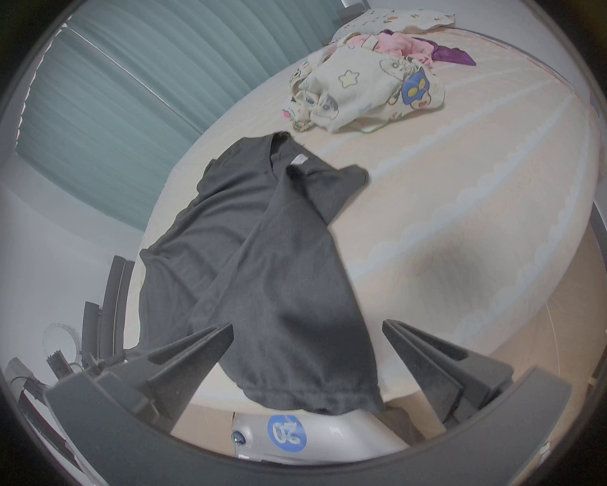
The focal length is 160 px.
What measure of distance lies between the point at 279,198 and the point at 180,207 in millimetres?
440

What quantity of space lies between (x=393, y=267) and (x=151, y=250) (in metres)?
0.621

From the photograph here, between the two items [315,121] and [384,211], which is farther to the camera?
[315,121]

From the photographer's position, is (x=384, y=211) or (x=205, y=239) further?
(x=205, y=239)

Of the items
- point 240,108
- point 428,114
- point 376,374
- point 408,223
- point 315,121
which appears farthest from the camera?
point 240,108

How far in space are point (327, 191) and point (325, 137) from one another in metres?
0.109

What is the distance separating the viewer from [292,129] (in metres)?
0.261

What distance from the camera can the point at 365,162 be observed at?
15.9 centimetres

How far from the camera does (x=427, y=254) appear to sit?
0.328ft

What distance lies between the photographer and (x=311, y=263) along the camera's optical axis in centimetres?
13.4

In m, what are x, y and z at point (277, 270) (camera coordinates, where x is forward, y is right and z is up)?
(0.143, -0.023, -0.024)

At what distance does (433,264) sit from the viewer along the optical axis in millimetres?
96

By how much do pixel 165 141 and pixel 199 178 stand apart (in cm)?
141.4

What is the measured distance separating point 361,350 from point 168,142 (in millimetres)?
1954

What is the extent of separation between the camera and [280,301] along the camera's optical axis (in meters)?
0.130

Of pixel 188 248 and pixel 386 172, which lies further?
pixel 188 248

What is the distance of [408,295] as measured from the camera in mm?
97

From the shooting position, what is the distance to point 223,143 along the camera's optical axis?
461 millimetres

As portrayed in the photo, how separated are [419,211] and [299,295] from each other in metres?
0.118

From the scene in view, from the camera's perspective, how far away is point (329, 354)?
0.099 meters

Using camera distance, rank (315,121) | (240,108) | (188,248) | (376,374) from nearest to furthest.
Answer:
(376,374) < (315,121) < (188,248) < (240,108)

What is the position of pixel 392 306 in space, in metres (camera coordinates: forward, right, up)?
(0.100, 0.061, -0.043)

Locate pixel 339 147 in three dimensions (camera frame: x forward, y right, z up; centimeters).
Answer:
(18.7, 4.6, 12.0)
